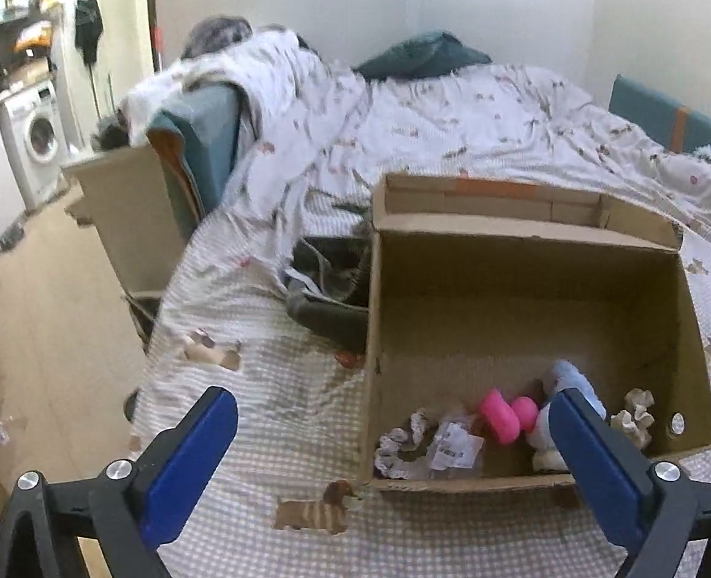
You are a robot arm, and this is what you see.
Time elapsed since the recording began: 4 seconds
### Estimate how far the lacy scrunchie @ 401,436 lies from the spot @ 454,443 in the physical scene. Use a full sentence.
Taking depth into account, the spot @ 454,443 and the lacy scrunchie @ 401,436 are 1.8 inches apart.

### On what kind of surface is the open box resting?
A bed with patterned bedding

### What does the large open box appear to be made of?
Brown cardboard

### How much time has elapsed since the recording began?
The elapsed time is 4 seconds.

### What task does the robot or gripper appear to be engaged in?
It appears to be picking up or placing small items in an open box.

